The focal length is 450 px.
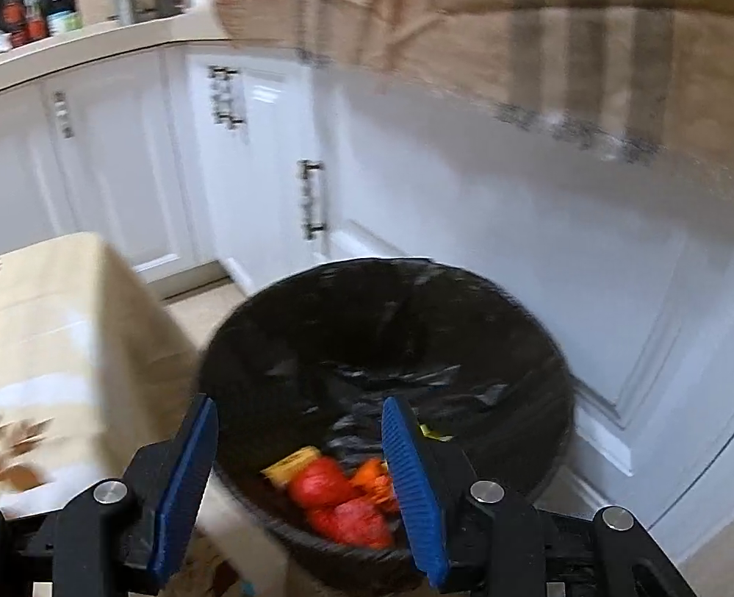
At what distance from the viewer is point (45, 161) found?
0.834 metres

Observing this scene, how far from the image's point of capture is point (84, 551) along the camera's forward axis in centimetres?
5.3

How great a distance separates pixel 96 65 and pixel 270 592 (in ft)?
3.515

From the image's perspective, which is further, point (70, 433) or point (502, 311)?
point (502, 311)

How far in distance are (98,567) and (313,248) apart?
25.94 inches

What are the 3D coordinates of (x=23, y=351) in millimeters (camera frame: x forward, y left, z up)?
(204, 196, -32)

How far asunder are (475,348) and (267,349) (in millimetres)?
185

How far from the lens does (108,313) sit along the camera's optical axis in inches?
9.82

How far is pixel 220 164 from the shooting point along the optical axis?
942 millimetres

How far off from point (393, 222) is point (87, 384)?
377mm

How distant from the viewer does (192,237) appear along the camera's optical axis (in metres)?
1.199

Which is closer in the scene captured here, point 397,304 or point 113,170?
point 397,304

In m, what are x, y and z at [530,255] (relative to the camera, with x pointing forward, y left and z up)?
(0.358, -0.136, 0.035)

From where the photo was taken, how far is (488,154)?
0.355 metres

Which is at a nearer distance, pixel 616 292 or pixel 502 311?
pixel 616 292

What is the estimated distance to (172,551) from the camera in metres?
0.066

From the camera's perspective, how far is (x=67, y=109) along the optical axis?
2.649ft
